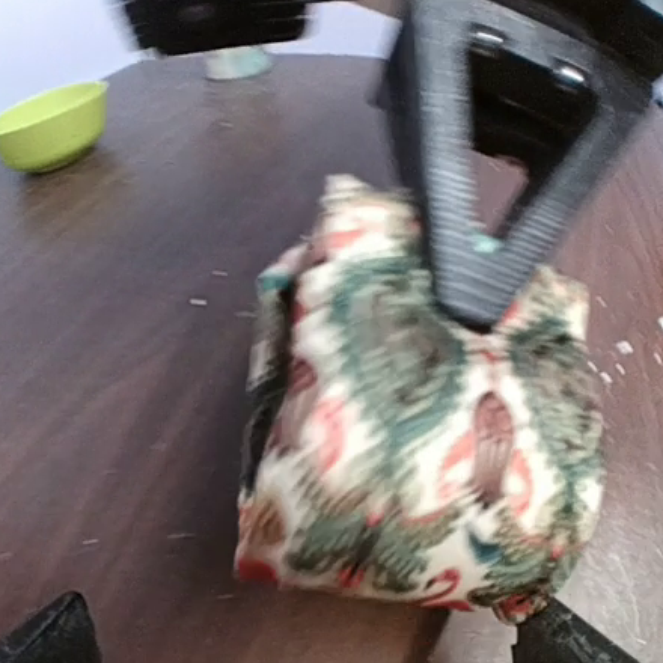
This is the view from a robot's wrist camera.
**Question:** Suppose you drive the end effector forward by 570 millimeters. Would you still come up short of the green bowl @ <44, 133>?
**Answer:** no

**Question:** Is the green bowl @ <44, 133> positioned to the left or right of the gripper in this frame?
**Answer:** The answer is left.

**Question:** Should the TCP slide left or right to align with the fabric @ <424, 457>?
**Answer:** From what I can see, right.

